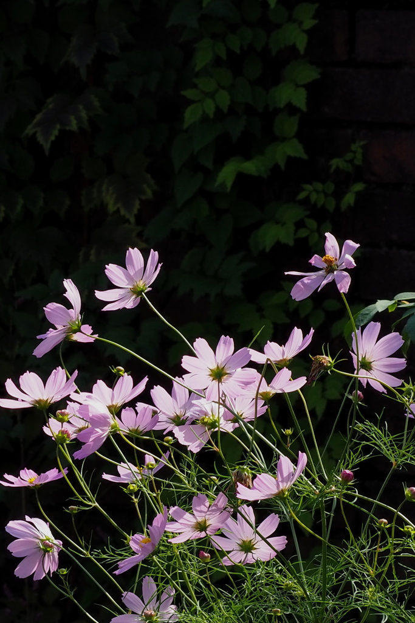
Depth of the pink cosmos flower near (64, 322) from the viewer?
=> About 0.979 metres
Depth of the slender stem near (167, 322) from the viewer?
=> About 0.945 metres
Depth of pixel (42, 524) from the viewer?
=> About 0.971 metres
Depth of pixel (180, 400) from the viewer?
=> About 1.004 metres
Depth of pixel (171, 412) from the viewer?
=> About 0.994 metres
